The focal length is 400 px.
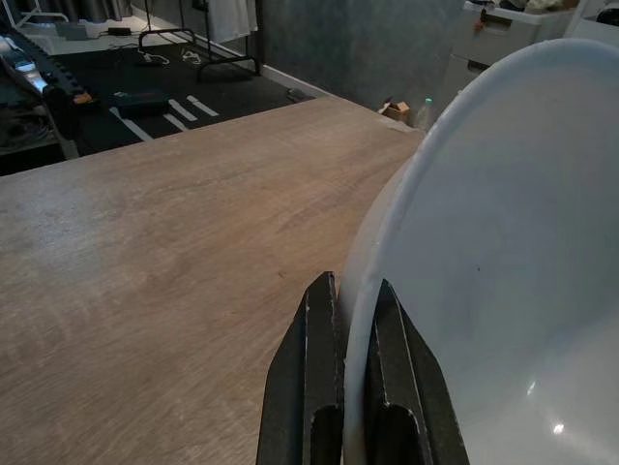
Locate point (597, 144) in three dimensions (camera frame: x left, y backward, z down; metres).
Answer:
(-0.086, -0.119, -0.026)

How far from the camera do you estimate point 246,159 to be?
443 mm

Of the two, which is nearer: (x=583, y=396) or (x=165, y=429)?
(x=583, y=396)

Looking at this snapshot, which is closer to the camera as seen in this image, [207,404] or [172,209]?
[207,404]

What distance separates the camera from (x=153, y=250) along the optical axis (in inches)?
12.26

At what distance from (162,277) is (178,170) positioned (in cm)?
16.1

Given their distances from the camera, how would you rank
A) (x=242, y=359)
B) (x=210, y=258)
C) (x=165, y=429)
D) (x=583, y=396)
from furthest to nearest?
(x=210, y=258), (x=242, y=359), (x=165, y=429), (x=583, y=396)

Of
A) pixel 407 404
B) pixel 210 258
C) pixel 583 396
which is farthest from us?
pixel 210 258

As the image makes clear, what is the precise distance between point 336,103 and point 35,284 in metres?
0.48

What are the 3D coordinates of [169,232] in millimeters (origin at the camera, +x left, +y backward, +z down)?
(122, -332, 1)

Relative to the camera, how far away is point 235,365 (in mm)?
236

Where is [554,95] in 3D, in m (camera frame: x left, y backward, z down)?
(-0.061, -0.100, -0.035)

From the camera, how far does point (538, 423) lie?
0.14 meters

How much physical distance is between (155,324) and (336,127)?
37.5cm

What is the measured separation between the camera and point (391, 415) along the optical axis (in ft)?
0.21

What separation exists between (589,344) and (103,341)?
0.25m

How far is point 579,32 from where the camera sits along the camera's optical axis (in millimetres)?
1242

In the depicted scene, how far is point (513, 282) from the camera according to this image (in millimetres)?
131

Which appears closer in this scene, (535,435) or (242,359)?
(535,435)

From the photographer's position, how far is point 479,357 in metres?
0.13

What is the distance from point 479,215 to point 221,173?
337 mm

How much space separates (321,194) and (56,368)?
26.1 centimetres

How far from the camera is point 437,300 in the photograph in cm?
11.5
